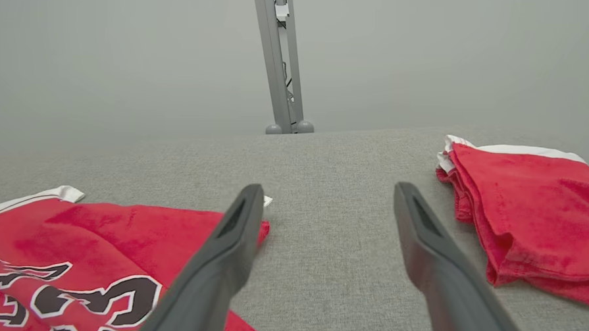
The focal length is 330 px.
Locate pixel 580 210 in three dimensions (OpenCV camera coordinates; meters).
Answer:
(0.221, 0.036, 0.232)

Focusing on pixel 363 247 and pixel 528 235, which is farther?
pixel 363 247

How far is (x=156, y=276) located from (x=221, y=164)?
0.556 ft

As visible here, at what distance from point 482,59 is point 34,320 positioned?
29.42 inches

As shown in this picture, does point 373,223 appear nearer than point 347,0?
Yes

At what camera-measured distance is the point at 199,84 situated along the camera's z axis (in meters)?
0.695

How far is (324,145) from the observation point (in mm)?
412

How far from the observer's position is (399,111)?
0.708 metres

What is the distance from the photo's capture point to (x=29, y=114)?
0.763 meters

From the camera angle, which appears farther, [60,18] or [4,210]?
[60,18]

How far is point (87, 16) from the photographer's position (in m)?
0.628

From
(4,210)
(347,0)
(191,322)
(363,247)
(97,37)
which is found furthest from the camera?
(97,37)

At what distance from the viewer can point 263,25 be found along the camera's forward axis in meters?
0.619

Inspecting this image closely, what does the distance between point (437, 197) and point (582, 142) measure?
2.251ft

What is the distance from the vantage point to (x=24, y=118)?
2.529 ft

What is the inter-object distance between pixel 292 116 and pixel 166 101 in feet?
0.900

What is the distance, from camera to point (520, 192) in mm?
234

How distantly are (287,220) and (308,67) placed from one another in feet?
1.478

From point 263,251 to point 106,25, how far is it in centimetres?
60.5

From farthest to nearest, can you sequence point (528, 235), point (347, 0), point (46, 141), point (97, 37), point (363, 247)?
point (46, 141) > point (97, 37) > point (347, 0) > point (363, 247) > point (528, 235)

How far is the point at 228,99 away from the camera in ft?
2.333

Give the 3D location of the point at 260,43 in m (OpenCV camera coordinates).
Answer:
(-0.069, -0.242, 0.637)

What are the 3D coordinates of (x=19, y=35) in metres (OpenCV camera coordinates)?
(-0.553, -0.260, 0.657)
